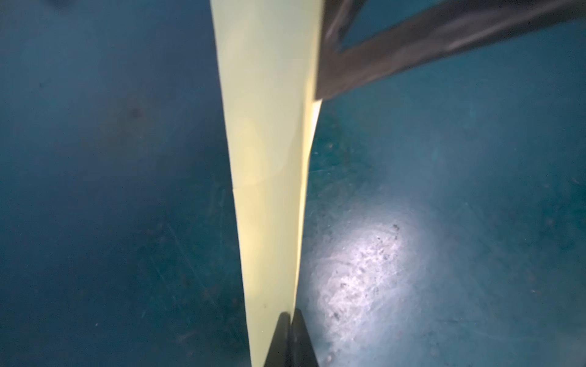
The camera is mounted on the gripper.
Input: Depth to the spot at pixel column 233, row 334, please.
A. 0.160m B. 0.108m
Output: B
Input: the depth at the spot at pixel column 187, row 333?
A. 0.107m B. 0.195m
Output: A
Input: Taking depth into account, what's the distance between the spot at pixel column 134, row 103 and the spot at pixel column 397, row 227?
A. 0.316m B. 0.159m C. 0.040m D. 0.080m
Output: B
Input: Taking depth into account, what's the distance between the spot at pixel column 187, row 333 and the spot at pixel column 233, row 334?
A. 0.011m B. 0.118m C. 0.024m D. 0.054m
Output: C
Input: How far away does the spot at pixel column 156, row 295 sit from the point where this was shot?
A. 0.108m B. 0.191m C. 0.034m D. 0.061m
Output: A
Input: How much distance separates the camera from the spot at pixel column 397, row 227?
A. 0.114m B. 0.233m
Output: A
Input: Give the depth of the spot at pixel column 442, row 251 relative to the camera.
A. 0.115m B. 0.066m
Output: A
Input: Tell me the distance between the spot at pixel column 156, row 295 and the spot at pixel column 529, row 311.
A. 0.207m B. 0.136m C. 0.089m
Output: A
